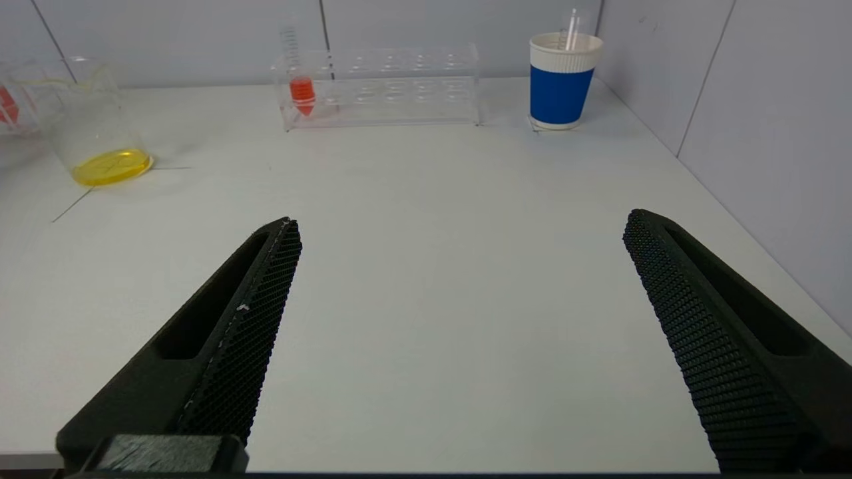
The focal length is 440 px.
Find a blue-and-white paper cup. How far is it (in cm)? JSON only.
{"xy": [560, 67], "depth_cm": 45.0}
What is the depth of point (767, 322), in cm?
7.8
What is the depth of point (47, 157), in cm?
48.3
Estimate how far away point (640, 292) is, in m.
0.295
